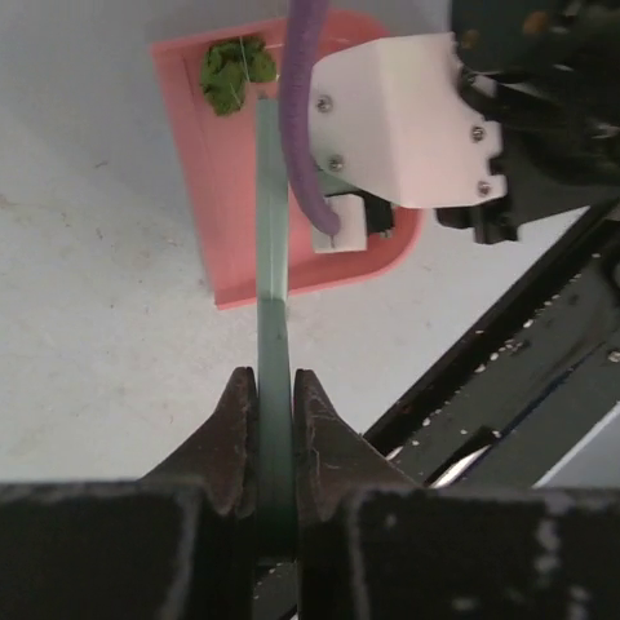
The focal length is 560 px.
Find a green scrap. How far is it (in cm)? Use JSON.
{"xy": [239, 63], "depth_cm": 28.8}
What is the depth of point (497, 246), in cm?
37.0
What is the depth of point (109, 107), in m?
0.288
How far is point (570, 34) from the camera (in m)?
0.098
